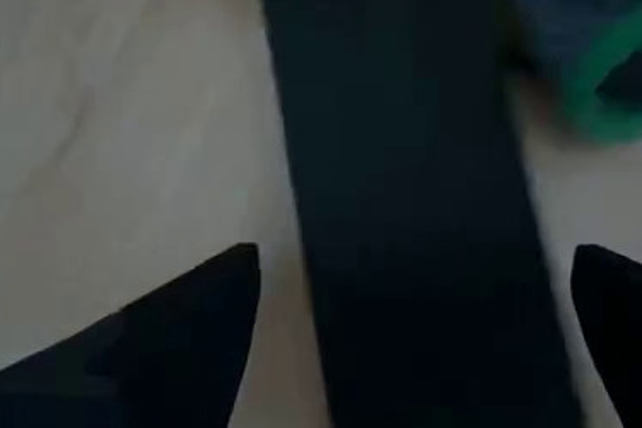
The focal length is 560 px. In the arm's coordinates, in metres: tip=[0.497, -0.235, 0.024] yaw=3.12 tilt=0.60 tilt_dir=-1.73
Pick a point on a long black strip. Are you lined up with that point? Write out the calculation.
Long black strip: at (443, 347)
Spot straight below the gripper: (395, 269)
Offset right in the picture ≈ 0.011 m
Offset up in the picture ≈ -0.018 m
Picture right, in the arm's axes = (cos(yaw), sin(yaw)) = (cos(3.12), sin(3.12)) = (-1.000, 0.022)
Picture up, in the arm's axes = (-sin(yaw), cos(yaw)) = (-0.022, -1.000)
Move = offset right · picture right + offset up · picture up = 0.011 · (-1.000, 0.022) + (-0.018) · (-0.022, -1.000) = (-0.011, 0.018) m
New position = tip + move = (0.497, -0.235) + (-0.011, 0.018) = (0.486, -0.217) m
Length of the move = √((-0.011)² + 0.018²) = 0.021 m
Lined up (within 0.02 m)? 0.021 ≥ 0.02, so no
